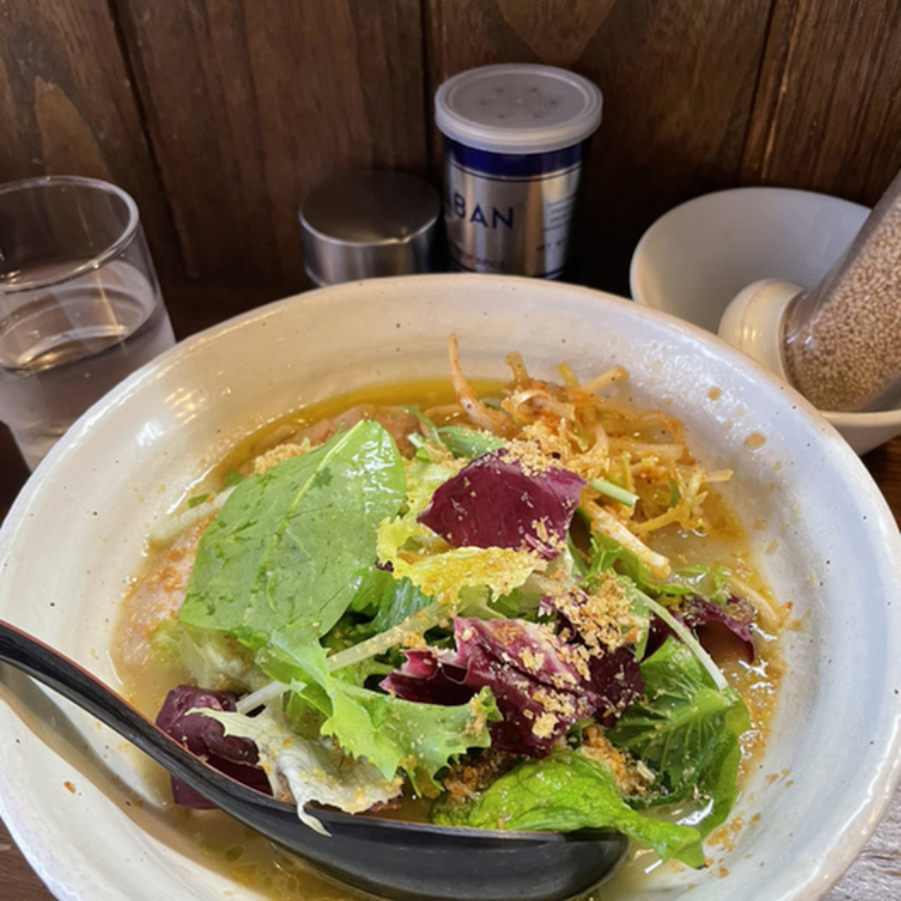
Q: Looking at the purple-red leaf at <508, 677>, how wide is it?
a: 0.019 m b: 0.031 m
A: b
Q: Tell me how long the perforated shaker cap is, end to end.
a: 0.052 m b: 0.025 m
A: a
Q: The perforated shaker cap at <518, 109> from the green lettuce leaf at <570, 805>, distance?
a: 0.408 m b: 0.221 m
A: b
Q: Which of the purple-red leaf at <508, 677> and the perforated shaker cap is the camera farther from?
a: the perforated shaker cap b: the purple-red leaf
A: a
